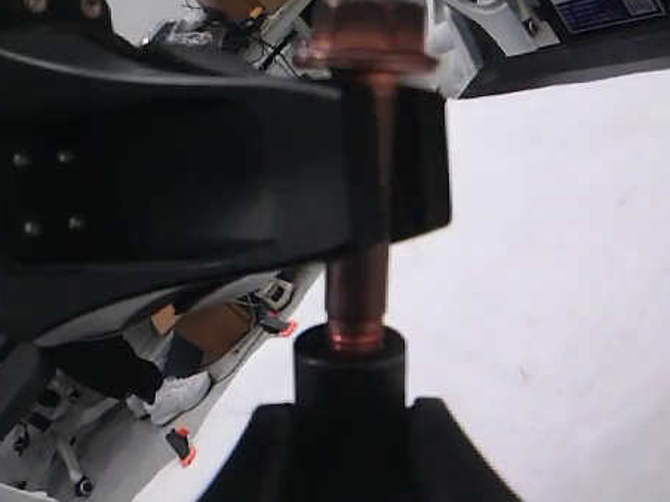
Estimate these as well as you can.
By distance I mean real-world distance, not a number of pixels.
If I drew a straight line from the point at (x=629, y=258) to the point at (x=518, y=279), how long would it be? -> 7.8 cm
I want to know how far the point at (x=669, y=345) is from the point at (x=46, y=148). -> 33.7 cm
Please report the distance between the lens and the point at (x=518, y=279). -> 48.7 cm
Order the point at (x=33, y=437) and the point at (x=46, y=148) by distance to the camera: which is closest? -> the point at (x=46, y=148)
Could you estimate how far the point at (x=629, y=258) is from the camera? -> 43.0 cm
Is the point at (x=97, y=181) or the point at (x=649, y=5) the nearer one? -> the point at (x=97, y=181)
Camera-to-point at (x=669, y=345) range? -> 37.2 cm
